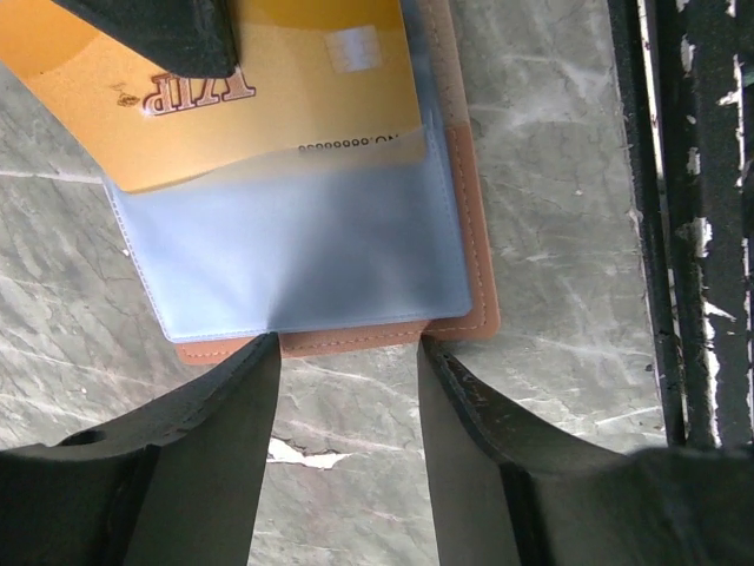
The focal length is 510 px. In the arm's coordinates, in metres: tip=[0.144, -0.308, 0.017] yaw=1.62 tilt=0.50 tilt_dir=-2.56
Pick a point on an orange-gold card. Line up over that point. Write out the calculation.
Orange-gold card: at (319, 91)
Spot straight below the gripper: (352, 338)
Error right in the image ≈ -0.003 m
Error up in the image ≈ 0.071 m
Image right, in the arm's axes = (cos(yaw), sin(yaw)) = (cos(1.62), sin(1.62)) = (-0.049, 0.999)
Image up, in the arm's axes = (-sin(yaw), cos(yaw)) = (-0.999, -0.049)
Move = error right * image right + error up * image up = -0.003 * (-0.049, 0.999) + 0.071 * (-0.999, -0.049) = (-0.071, -0.006) m
New position = tip + move = (0.144, -0.308) + (-0.071, -0.006) = (0.073, -0.314) m
Length of the move = sqrt((-0.071)^2 + (-0.006)^2) = 0.071 m
Lined up already (within 0.02 m)? 0.071 >= 0.02, so no
